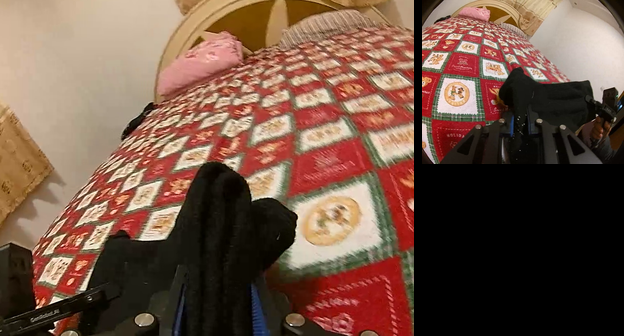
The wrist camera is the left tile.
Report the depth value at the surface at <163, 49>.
6.0 feet
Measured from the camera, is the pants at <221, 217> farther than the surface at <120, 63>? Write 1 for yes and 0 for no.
0
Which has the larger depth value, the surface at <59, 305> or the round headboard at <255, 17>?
The round headboard at <255, 17>
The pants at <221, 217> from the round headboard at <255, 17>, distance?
5.7 feet
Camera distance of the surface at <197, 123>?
2.4 feet
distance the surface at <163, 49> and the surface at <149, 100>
1.6 feet
